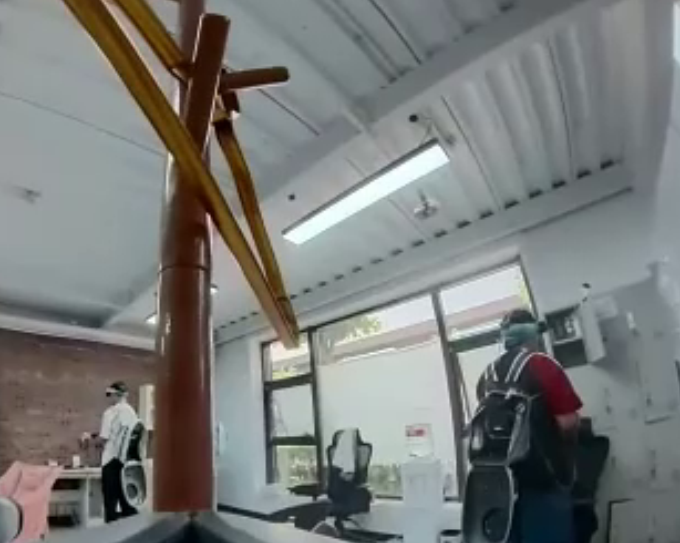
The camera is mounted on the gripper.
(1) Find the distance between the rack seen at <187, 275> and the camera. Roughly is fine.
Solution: About 17 cm.
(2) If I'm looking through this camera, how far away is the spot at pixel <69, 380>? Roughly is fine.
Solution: About 317 cm.
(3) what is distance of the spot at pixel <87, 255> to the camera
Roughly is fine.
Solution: About 268 cm.
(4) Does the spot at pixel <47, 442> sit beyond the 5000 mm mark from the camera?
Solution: No.
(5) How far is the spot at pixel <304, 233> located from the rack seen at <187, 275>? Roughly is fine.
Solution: About 237 cm.
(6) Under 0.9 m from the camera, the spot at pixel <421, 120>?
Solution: No.
